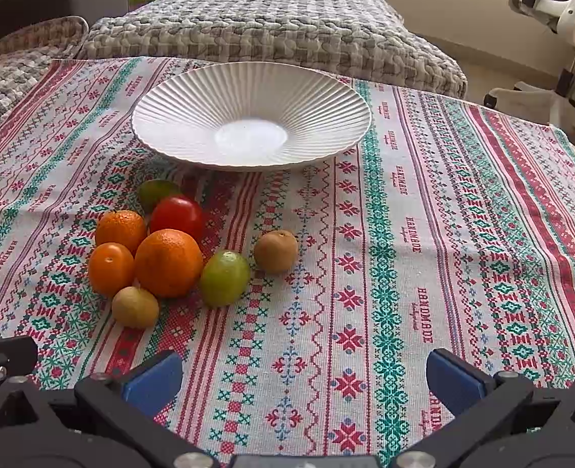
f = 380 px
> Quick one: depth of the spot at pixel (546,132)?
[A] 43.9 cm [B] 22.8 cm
A
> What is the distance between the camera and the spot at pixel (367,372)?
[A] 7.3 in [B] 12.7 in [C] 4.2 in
A
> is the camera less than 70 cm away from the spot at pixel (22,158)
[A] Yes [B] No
A
